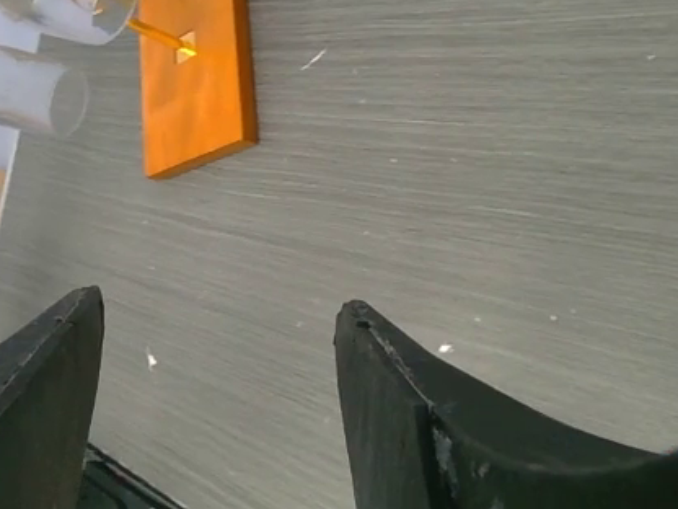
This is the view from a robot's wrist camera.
Operator: What distance separates the spot at (211, 248) from the camera (inches)? Answer in JSON.
Robot: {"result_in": 23.0}
Operator: What depth does the camera see the spot at (465, 181) at (inches)? Answer in JSON.
Robot: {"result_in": 18.2}
Operator: How much more distant than the spot at (592, 286) is the spot at (214, 493) (inches)? Answer in JSON.
Robot: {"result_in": 5.5}
Operator: Which is farther from the spot the photo was taken from, the spot at (251, 377) or the spot at (621, 124)? Answer in JSON.
Robot: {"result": "spot at (251, 377)"}
Operator: Looking at this photo, what's the depth of the spot at (290, 377) (inches)? Answer in JSON.
Robot: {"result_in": 20.6}
Operator: How far is it from the spot at (592, 286) over to the spot at (251, 377) (inches)? Answer in JSON.
Robot: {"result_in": 10.1}
